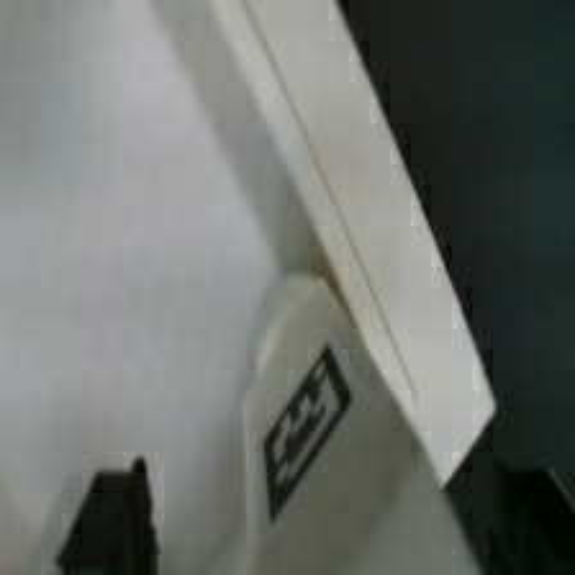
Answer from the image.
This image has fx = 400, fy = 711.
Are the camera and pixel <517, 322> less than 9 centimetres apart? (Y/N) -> N
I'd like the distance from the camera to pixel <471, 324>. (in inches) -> 6.5 inches
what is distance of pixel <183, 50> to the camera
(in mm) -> 141 millimetres
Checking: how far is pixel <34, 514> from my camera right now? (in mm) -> 152 millimetres
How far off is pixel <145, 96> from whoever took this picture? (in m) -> 0.141 metres
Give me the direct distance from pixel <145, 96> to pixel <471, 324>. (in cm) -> 13.3 centimetres
